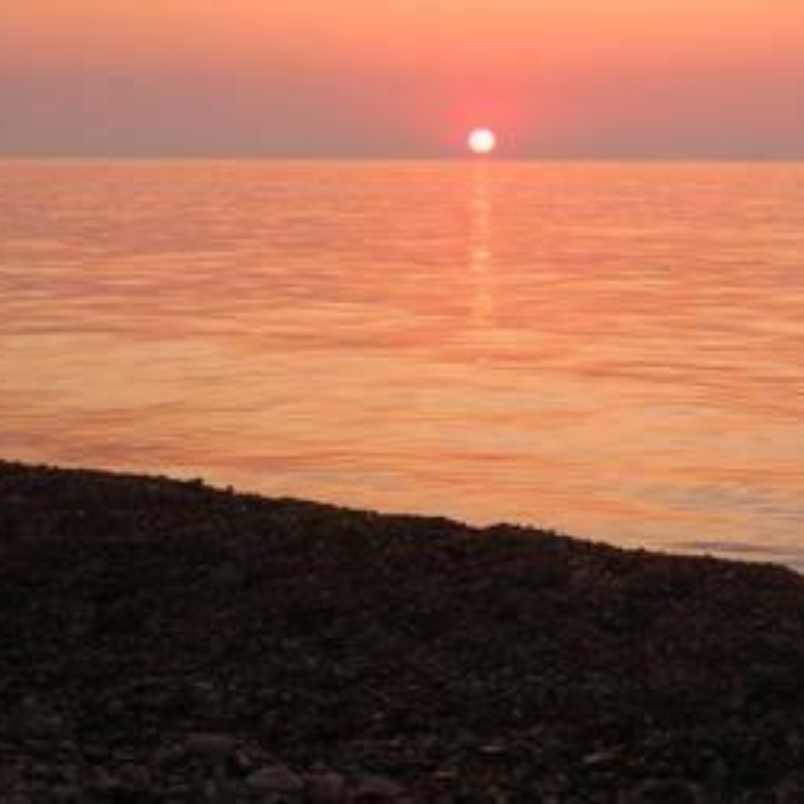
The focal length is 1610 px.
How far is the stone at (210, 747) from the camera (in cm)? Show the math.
Opposite edges: (184, 744), (236, 747)
Real size ≈ 34.2 cm
Size in the image = √((236 − 184)² + (747 − 744)²) = 52 px
Depth = focal length × real size / size in the image = 1610 × 34.2 / 52 = 1058.9 cm
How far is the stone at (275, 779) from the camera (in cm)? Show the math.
Opposite edges: (246, 778), (304, 783)
Real size ≈ 35.5 cm
Size in the image = √((304 − 246)² + (783 − 778)²) = 58 px
Depth = focal length × real size / size in the image = 1610 × 35.5 / 58 = 985.4 cm
